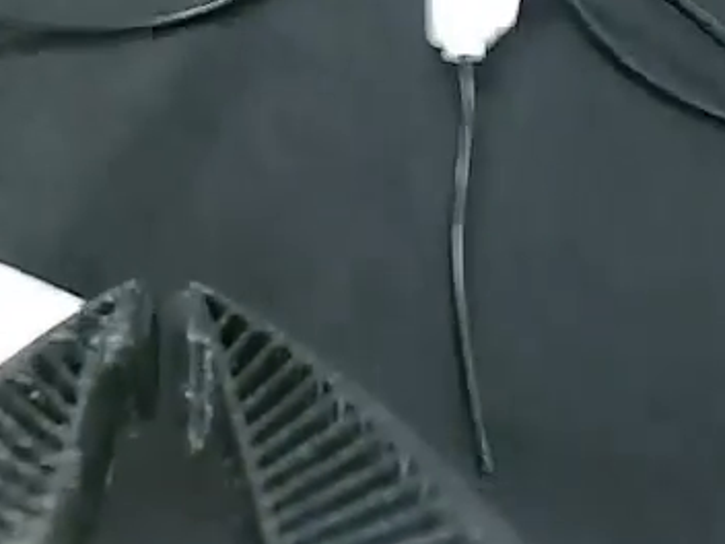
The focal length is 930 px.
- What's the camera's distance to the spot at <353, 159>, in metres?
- In this image, the depth of the spot at <353, 159> is roughly 0.293 m.
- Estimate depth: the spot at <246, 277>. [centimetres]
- From the lens, the spot at <246, 277> is about 27.5 cm away.
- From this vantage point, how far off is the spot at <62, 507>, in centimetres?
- The estimated depth of the spot at <62, 507> from the camera is 8.9 cm.
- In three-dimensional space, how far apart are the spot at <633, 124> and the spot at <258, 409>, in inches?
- A straight line from the spot at <633, 124> to the spot at <258, 409> would be 9.5 in long.
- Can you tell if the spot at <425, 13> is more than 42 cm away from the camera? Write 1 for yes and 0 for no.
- 0
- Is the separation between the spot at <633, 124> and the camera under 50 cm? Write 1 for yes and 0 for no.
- 1
